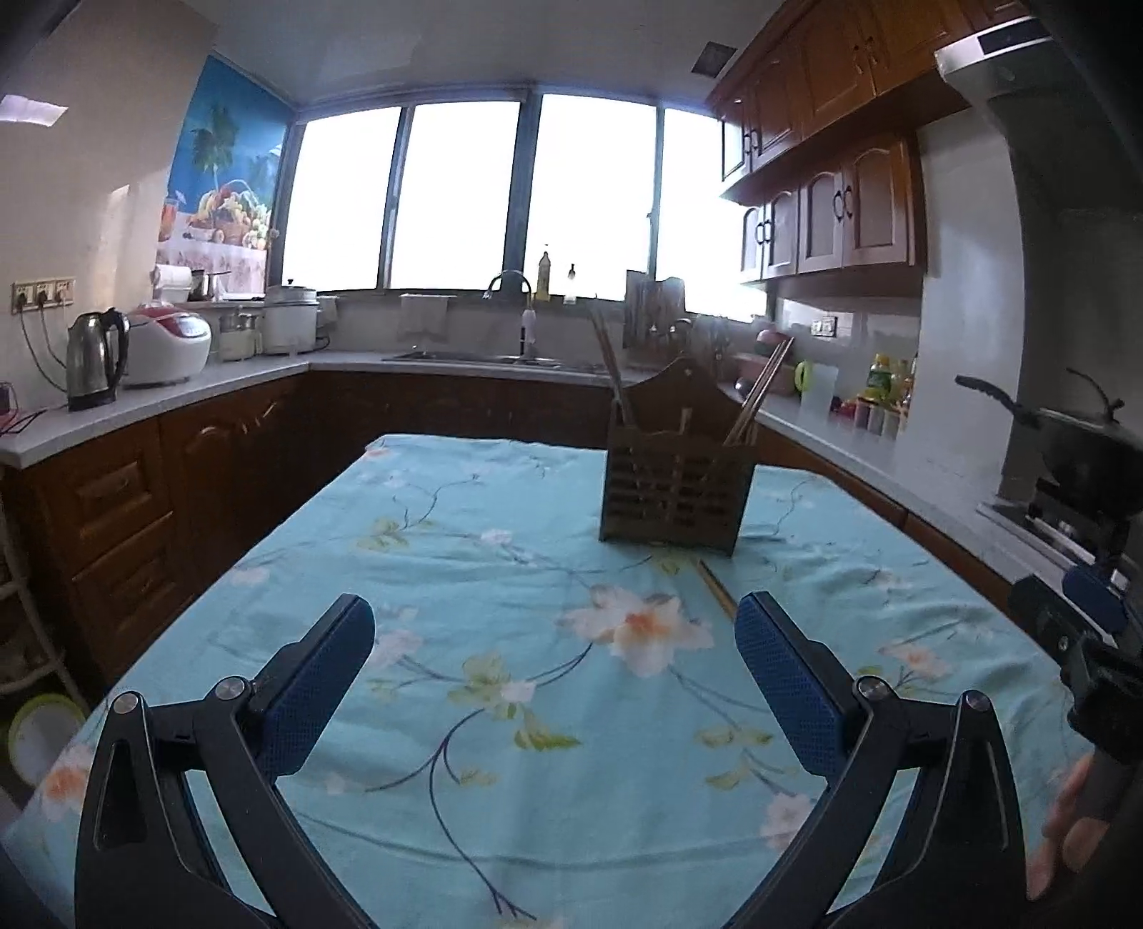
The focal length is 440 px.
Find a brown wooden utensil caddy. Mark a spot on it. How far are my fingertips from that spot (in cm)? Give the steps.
Where the fingertips would meet: pixel (549, 584), depth ≈ 13.1 cm
Brown wooden utensil caddy: pixel (676, 473), depth ≈ 40.1 cm
Ahead = object depth − fingertip depth = 40.1 − 13.1 = 27.0 cm
Right of the fingertips ≈ 11.8 cm
Down from the fingertips ≈ -3.2 cm
Distance = √(ahead² + right² + down²) = √(27.0² + 11.8² + (-3.2)²) = 29.6 cm
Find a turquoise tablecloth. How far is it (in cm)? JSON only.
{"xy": [499, 557], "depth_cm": 37.9}
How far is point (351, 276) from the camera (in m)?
1.928
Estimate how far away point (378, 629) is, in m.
0.267
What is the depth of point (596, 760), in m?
0.187
